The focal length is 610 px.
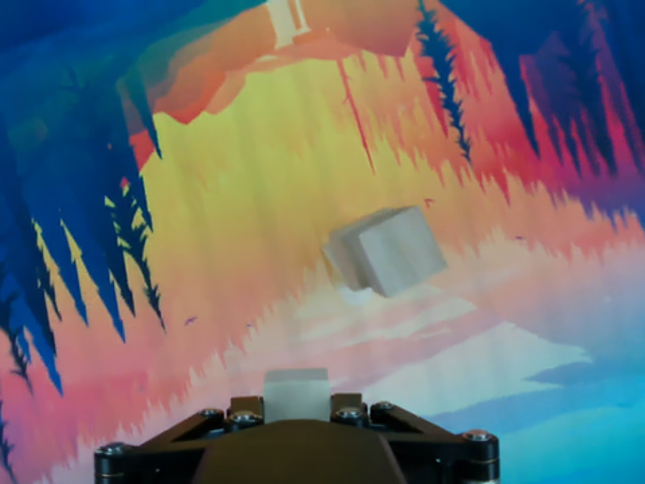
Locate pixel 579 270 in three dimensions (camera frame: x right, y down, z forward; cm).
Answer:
(16.1, 1.8, 38.8)

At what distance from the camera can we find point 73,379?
35.7 cm

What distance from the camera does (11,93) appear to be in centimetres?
34.9

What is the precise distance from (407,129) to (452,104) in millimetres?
32

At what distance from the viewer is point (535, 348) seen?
1.269 feet

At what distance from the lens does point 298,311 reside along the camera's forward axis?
37.1 cm

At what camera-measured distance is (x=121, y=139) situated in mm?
356

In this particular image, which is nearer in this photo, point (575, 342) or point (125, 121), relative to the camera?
point (125, 121)

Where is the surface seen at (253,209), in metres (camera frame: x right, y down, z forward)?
(-0.042, -0.020, 0.366)

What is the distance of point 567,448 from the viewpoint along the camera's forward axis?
15.38 inches

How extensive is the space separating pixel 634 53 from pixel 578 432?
24.0 centimetres

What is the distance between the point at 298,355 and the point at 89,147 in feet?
0.579

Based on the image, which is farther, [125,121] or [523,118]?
[523,118]

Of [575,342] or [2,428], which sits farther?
[575,342]

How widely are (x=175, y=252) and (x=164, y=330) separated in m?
0.047

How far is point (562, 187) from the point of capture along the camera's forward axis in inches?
15.19

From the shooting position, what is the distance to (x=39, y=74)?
351 millimetres

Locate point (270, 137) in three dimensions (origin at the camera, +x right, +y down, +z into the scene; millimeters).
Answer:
(-31, -63, 366)

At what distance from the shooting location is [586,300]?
1.278 feet

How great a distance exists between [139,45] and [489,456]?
0.311 metres

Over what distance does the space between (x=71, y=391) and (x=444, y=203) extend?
0.828ft
